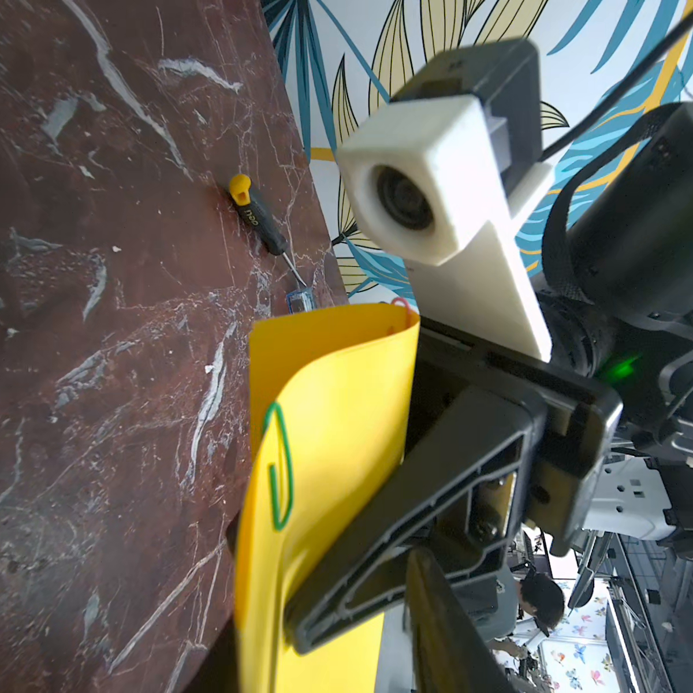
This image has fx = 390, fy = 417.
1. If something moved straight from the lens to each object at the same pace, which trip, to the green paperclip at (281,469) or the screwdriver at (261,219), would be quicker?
The green paperclip.
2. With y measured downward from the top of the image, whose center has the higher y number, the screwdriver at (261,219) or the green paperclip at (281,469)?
The green paperclip.
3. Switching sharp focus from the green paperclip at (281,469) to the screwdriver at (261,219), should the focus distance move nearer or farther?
Farther.
